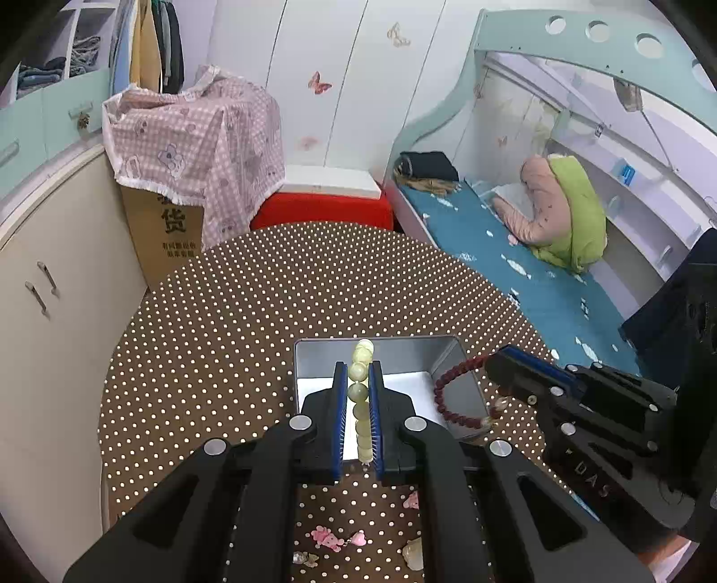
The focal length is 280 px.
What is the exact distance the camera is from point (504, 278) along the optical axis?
1.007m

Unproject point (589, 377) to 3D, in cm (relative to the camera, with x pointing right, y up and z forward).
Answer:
(13.9, -4.6, 12.0)

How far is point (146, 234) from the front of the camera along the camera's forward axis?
81.8 centimetres

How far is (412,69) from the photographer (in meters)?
1.115

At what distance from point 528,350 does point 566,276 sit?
48.89 inches

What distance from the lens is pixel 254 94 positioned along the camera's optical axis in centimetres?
87.8

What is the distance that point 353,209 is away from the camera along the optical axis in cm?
135.6

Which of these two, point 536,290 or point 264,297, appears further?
point 536,290

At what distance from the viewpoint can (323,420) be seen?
8.2 cm

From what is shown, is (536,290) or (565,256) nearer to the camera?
(536,290)

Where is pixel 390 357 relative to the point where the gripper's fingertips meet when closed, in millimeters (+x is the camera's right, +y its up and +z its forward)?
(28, -16, 116)

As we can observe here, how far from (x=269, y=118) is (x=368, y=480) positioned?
133.2cm

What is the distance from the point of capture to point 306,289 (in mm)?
339

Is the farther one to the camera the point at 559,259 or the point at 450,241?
the point at 559,259

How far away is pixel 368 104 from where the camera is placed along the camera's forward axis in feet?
4.144

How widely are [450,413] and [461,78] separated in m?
1.739

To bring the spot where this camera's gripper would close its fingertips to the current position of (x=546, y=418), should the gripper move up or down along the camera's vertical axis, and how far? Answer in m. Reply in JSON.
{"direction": "down", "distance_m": 0.017}

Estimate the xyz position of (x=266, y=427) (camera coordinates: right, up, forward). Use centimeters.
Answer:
(-8.1, -11.1, 21.5)

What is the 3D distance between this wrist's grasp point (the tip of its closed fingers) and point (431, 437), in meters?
0.064

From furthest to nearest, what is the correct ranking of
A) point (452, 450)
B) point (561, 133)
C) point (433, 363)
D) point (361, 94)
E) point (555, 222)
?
point (561, 133) → point (361, 94) → point (555, 222) → point (433, 363) → point (452, 450)

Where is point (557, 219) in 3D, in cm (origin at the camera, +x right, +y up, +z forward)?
(100.3, 41.3, 110.1)

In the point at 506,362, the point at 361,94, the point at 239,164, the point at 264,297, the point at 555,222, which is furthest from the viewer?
the point at 361,94

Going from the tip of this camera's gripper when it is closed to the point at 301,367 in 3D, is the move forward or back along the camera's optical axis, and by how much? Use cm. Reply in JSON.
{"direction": "forward", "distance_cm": 10.2}

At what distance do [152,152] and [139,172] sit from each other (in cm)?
8.5

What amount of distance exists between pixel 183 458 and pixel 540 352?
18.14 inches

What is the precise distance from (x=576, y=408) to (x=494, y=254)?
3.824 ft

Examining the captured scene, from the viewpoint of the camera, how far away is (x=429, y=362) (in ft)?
0.878
